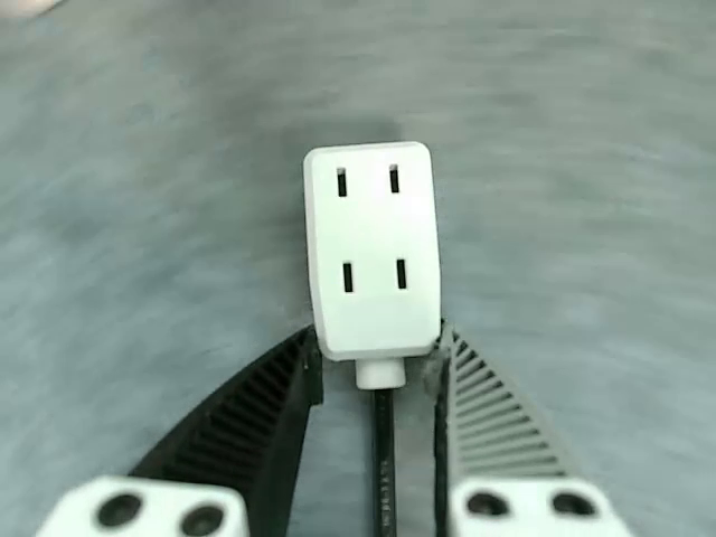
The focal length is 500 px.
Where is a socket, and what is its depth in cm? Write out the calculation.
Location: (371, 252)
Edge pixels: (367, 146), (379, 358)
Span in pixels = √((379 − 367)² + (358 − 146)²) = 212 px
True span ≈ 5.1 cm
Distance from the camera = focal length × true span / span in pixels = 500 × 5.1 / 212 = 12.0 cm
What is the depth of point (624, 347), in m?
0.146
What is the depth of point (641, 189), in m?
0.152
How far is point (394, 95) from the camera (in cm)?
16.7
